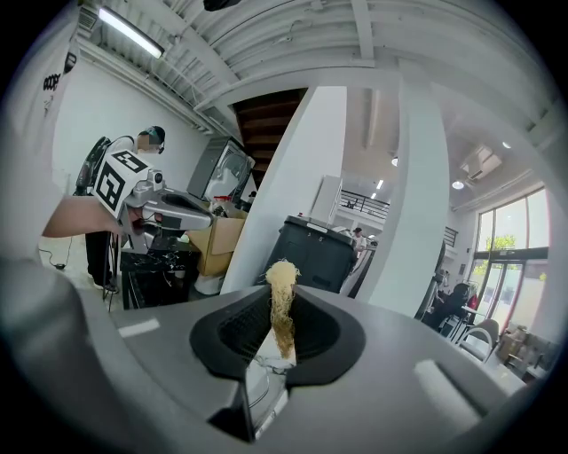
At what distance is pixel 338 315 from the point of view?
2.39 inches

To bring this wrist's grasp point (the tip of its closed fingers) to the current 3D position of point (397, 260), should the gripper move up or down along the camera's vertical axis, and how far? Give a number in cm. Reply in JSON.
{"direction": "down", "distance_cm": 8.5}

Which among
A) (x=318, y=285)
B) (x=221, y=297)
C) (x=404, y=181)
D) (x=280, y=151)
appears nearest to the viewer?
(x=221, y=297)

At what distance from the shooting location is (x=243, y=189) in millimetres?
1864

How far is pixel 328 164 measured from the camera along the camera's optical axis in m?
2.02

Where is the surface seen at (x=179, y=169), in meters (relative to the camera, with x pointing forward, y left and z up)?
(2.439, 2.316, 1.172)

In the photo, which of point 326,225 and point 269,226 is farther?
point 269,226

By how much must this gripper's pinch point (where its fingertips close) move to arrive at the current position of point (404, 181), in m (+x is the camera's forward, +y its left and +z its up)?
(0.330, -0.514, 0.225)

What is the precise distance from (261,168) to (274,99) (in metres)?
1.20

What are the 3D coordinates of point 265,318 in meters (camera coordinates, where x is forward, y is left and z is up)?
(0.093, 0.014, -0.078)

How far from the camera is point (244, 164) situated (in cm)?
172.8

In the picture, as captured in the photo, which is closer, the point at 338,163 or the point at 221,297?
the point at 221,297

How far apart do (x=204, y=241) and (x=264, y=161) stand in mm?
1976

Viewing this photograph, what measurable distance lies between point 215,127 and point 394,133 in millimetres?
4204

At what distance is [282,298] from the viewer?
0.10 meters

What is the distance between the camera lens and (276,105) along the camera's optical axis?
4.744 ft

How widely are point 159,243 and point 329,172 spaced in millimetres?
2442

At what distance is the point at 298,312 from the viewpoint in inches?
3.55

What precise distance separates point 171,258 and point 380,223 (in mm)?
6109

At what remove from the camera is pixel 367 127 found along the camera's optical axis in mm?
2637

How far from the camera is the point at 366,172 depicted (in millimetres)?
4364

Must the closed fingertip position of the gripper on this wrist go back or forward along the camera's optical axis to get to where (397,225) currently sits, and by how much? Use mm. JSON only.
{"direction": "forward", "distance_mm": 304}

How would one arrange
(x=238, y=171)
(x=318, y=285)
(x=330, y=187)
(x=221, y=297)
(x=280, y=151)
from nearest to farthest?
1. (x=221, y=297)
2. (x=318, y=285)
3. (x=280, y=151)
4. (x=238, y=171)
5. (x=330, y=187)

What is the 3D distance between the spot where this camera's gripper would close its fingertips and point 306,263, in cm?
77.2

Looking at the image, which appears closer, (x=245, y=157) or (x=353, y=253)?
(x=353, y=253)

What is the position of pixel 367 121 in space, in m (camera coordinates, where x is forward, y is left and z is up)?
(2.452, -2.039, 2.447)

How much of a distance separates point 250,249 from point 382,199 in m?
6.13
